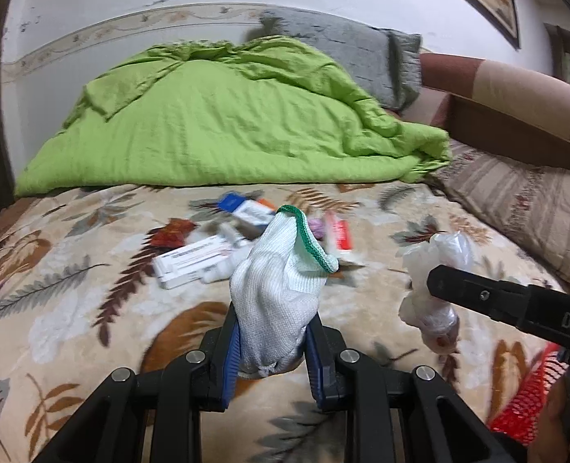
[request] which of the bed at (70, 319) and the point at (278, 282) does the camera see from farther away
[reply] bed
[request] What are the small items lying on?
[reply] They are lying on a beige, leaf-patterned bed cover.
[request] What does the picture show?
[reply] A black gripper holds a white, plastic-looking bundle with a green edge above a bed scattered with small items, with a bunched green cover behind them.
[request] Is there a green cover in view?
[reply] Yes, a bright green cover is bunched up at the back of the bed.
[request] Which is further into the scene, the bunched green quilt at (213, 127) or the grey pillow at (356, 49)?
[reply] grey pillow
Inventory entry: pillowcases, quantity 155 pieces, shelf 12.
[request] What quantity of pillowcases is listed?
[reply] The listed quantity is 155 pieces.
